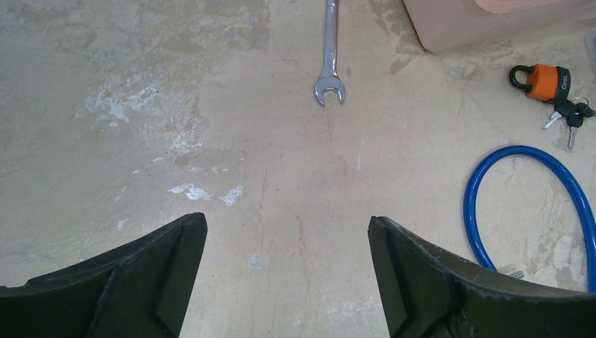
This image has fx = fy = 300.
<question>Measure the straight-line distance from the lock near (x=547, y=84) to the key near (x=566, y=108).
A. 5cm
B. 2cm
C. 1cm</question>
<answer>A</answer>
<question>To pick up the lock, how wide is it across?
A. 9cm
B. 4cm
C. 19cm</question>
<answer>B</answer>
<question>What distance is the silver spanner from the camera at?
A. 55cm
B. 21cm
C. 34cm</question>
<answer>C</answer>
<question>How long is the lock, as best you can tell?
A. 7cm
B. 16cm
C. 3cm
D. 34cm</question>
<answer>A</answer>
